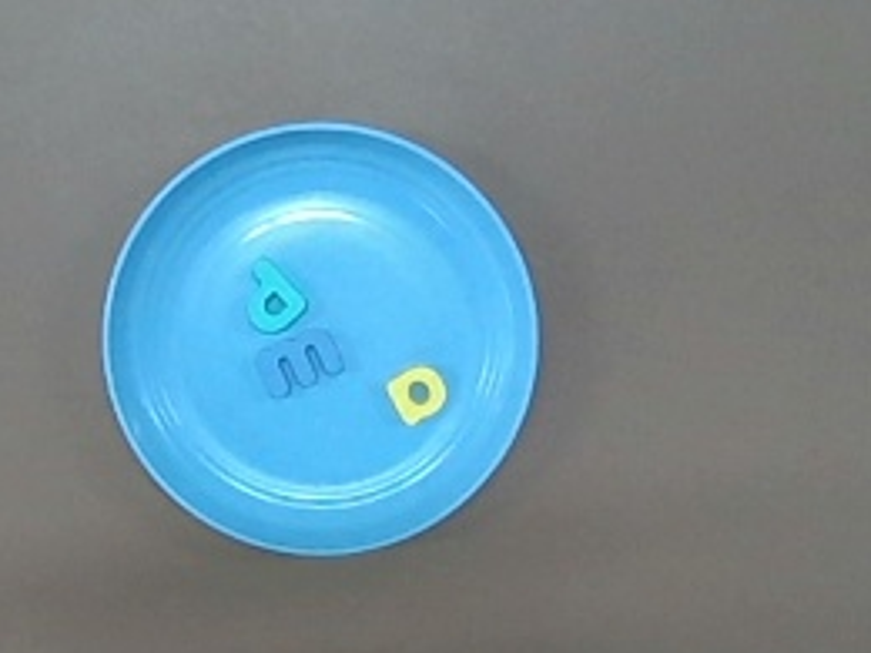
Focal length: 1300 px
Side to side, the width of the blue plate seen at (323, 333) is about 19.7 centimeters.
